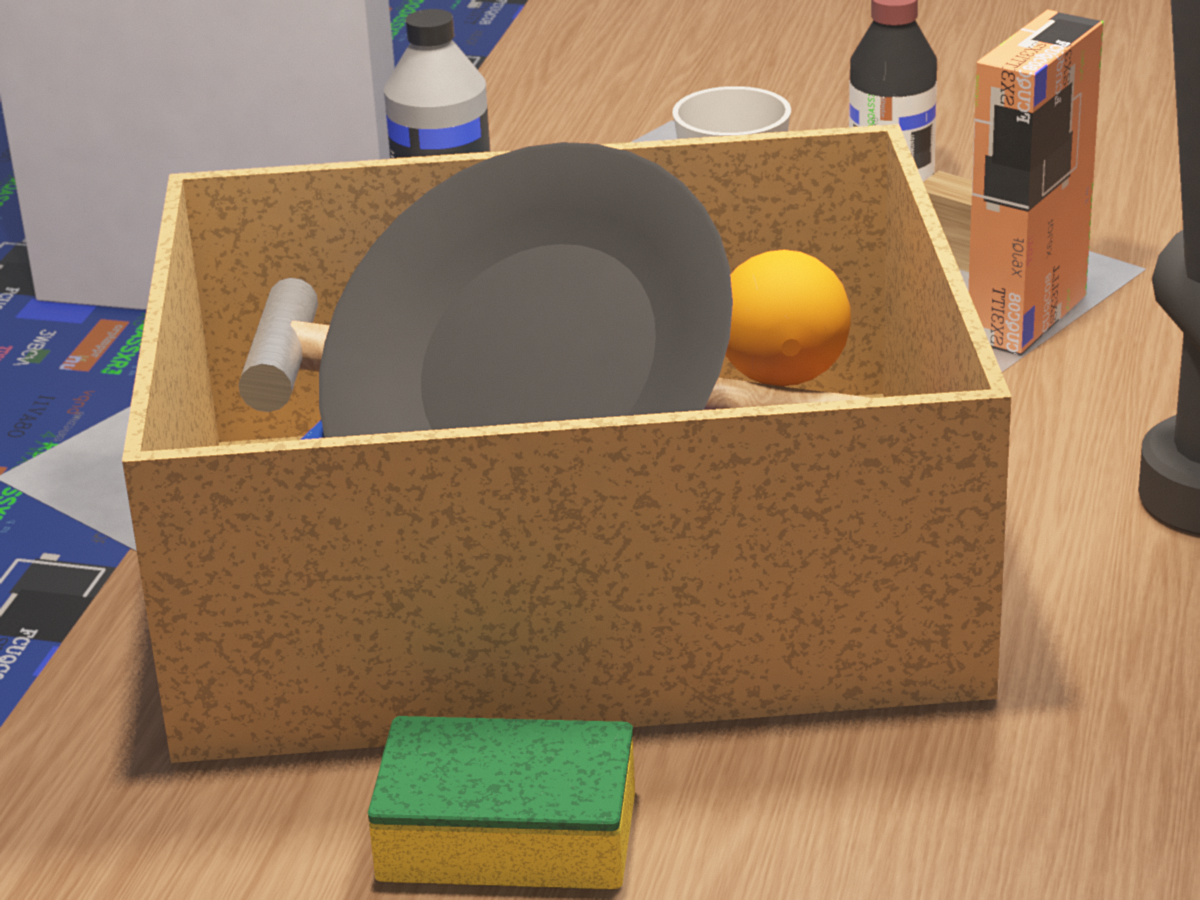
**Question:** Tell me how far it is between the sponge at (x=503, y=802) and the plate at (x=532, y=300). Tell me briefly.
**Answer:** Straight line: 0.29m.

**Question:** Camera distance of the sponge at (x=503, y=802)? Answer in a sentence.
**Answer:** It's about 1.14m away.

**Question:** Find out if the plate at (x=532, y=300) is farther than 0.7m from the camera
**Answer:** Yes.

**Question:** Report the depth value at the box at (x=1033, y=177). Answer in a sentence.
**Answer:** The box at (x=1033, y=177) sits about 1.48m away.

